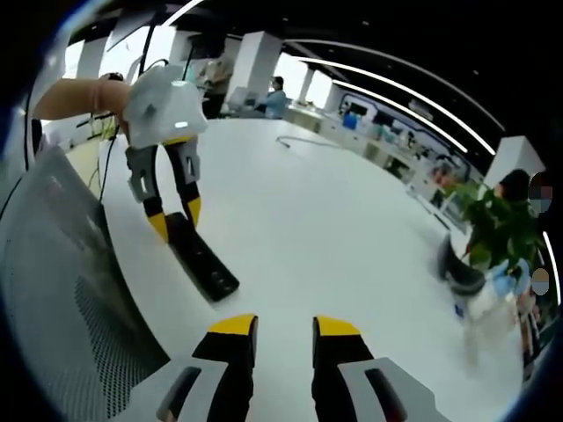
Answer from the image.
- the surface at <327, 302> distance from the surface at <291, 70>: 5548 mm
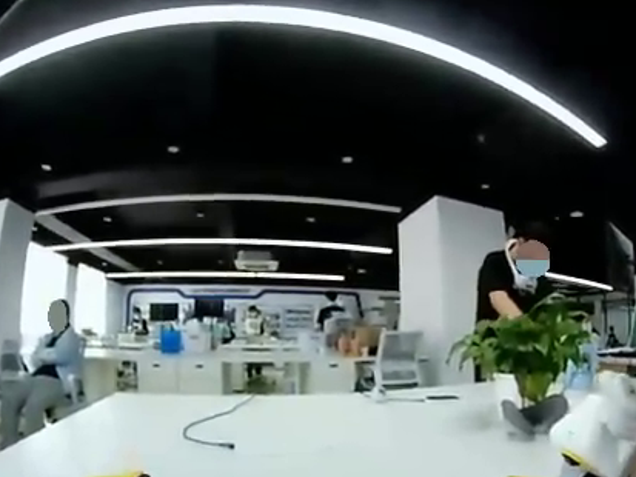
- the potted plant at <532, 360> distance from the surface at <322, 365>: 2296 mm
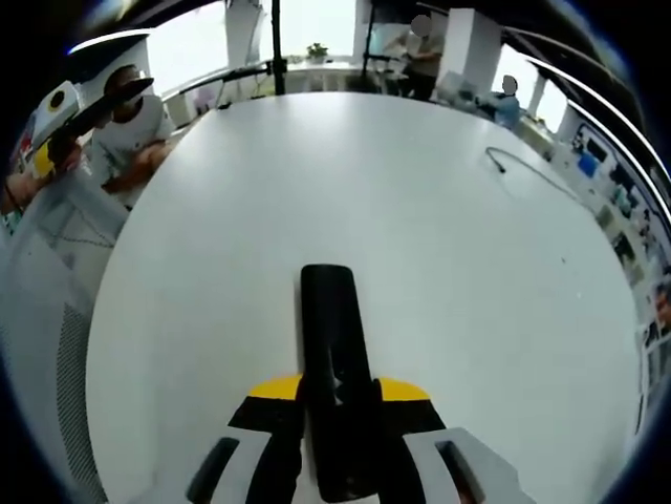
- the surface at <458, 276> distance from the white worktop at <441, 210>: 86 mm
